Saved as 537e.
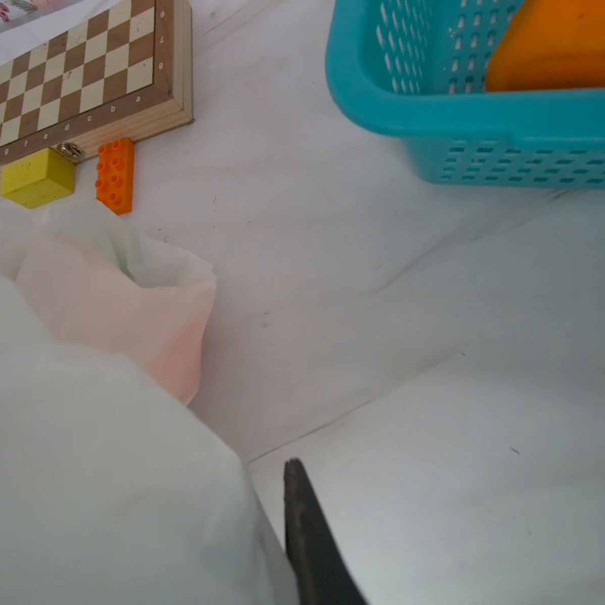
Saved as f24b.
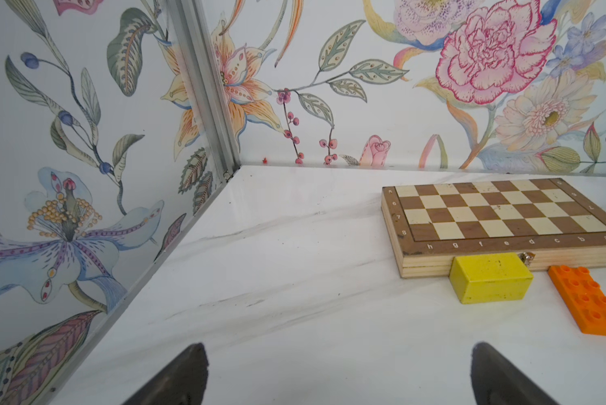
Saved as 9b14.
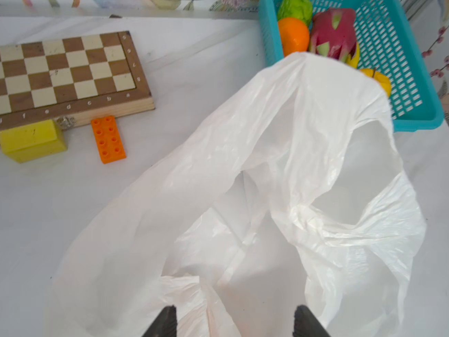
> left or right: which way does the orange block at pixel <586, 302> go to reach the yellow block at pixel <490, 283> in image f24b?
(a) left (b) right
(a)
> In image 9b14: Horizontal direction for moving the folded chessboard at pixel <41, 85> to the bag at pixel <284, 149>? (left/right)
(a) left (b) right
(b)
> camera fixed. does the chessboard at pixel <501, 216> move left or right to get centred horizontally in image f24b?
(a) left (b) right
(a)
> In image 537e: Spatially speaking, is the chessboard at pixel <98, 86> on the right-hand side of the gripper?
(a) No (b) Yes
(a)
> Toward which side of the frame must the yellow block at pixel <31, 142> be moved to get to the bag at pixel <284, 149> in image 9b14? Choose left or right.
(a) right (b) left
(a)
